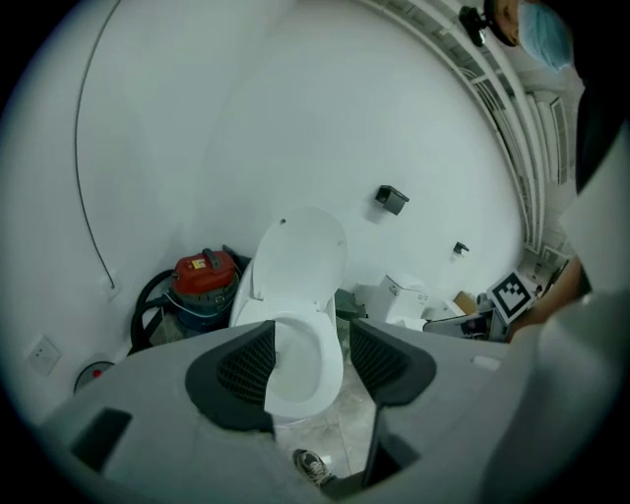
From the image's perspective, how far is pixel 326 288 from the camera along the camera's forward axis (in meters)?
0.643

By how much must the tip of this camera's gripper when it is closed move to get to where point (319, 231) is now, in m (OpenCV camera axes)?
(0.009, -0.124, 0.485)

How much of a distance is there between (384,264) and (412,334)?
3.877ft

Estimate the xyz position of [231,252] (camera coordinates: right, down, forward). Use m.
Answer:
(-0.495, 0.020, 0.815)

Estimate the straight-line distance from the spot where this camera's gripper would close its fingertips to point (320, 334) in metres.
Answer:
0.493

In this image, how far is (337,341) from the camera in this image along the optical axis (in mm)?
516

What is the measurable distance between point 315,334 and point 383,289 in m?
0.605

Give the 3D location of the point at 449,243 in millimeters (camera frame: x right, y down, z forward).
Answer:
(1340, -56, 1192)

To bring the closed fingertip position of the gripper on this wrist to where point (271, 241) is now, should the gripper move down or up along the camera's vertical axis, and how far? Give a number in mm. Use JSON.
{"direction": "up", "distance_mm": 82}

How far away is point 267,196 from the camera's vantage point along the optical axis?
807mm

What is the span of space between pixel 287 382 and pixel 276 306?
0.345 m

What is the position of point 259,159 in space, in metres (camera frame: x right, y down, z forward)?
(-0.309, -0.495, 0.722)

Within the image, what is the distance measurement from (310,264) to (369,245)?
0.598 metres

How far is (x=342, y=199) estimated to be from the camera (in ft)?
2.892

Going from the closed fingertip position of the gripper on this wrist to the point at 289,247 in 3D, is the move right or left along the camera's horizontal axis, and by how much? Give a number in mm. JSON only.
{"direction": "left", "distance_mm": 108}

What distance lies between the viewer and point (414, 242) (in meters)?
1.103

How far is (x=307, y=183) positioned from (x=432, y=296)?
182.8 cm

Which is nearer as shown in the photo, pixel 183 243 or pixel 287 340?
pixel 287 340

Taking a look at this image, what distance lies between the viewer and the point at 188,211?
72.5cm

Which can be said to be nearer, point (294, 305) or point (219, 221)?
point (294, 305)

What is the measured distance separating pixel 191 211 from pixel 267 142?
60.9 cm

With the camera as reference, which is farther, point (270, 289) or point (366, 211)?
point (366, 211)

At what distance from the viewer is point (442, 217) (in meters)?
1.056

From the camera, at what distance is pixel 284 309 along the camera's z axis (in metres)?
0.555

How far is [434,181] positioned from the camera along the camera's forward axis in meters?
0.919

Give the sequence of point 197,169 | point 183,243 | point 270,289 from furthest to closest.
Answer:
point 183,243 > point 197,169 > point 270,289

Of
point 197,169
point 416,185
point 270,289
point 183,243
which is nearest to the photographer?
point 270,289
